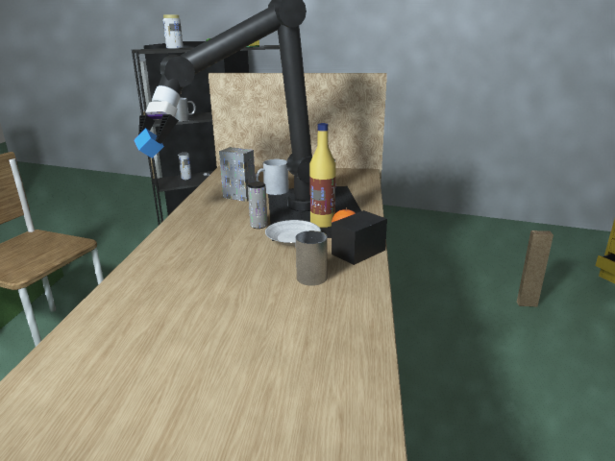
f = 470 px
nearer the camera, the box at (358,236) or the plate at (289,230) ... the box
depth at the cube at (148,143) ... 1.3 m
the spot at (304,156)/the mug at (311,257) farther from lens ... the spot at (304,156)
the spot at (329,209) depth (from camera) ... 1.4 m
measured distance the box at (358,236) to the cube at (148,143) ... 0.6 m
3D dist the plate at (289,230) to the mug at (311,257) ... 0.3 m
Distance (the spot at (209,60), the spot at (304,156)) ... 0.4 m
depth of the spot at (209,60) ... 1.3 m
